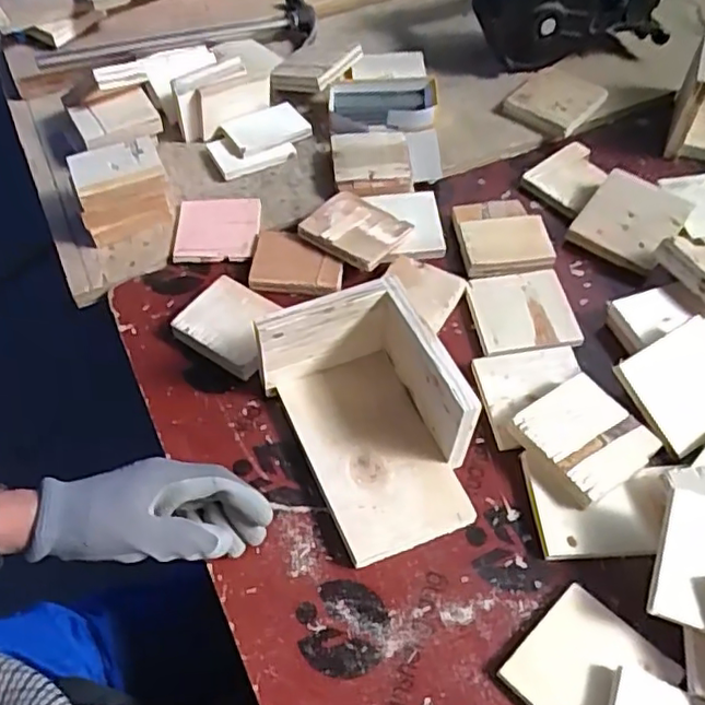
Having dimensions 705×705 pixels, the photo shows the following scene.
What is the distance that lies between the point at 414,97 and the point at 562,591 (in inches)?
22.68

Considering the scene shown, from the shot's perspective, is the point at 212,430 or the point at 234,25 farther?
the point at 234,25

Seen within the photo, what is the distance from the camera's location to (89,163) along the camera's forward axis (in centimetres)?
66.9

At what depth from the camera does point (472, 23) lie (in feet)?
3.006

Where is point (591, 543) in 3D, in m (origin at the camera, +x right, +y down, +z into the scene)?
(0.179, 0.145, 0.505)

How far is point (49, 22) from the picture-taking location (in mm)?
797

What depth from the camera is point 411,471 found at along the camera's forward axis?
1.752ft

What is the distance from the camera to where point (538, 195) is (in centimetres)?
74.5

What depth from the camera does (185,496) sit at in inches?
17.90

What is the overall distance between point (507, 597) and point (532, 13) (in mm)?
664

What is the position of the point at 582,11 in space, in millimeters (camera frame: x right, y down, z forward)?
(263, -392, 830)

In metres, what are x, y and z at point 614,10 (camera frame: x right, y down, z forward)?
(0.306, -0.399, 0.845)

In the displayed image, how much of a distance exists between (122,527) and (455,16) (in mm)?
794

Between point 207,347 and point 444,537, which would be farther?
point 207,347

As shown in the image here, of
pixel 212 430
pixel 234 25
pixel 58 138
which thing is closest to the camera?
pixel 212 430

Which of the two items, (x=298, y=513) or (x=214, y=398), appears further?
(x=214, y=398)

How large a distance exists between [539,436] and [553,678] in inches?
7.04

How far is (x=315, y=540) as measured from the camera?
1.683 ft

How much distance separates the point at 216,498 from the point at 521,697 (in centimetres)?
25.5

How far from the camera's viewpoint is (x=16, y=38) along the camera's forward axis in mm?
829

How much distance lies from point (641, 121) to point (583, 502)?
0.539 m

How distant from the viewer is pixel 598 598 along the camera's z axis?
48.7 centimetres

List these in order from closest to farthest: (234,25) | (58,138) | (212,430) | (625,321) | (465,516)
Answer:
(465,516), (212,430), (625,321), (58,138), (234,25)
